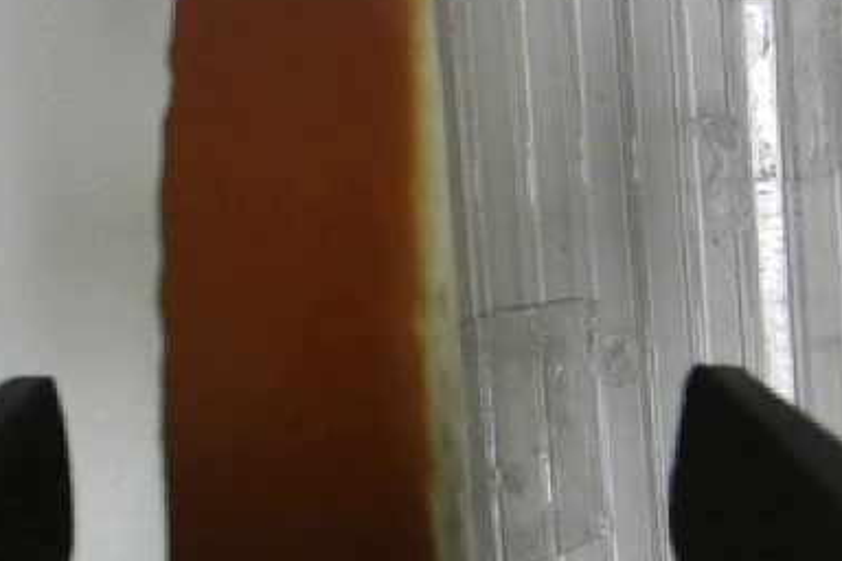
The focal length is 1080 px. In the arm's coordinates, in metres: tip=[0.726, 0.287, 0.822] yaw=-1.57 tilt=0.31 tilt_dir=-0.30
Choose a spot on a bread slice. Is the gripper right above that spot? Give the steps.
Bread slice: pixel (297, 347)
Going straight down, the gripper lands at: (367, 449)
Error right in the picture ≈ -0.010 m
Error up in the picture ≈ 0.021 m
Picture right, in the arm's axes = (cos(yaw), sin(yaw)) = (cos(-1.57), sin(-1.57)) = (0.001, -1.000)
Picture up, in the arm's axes = (-sin(yaw), cos(yaw)) = (1.000, 0.001)
Move = error right · picture right + error up · picture up = -0.010 · (0.001, -1.000) + 0.021 · (1.000, 0.001) = (0.021, 0.010) m
New position = tip + move = (0.726, 0.287) + (0.021, 0.010) = (0.747, 0.297) m
Distance to move = √(0.021² + 0.010²) = 0.023 m
Lined up (within 0.02 m)? 0.023 ≥ 0.02, so no
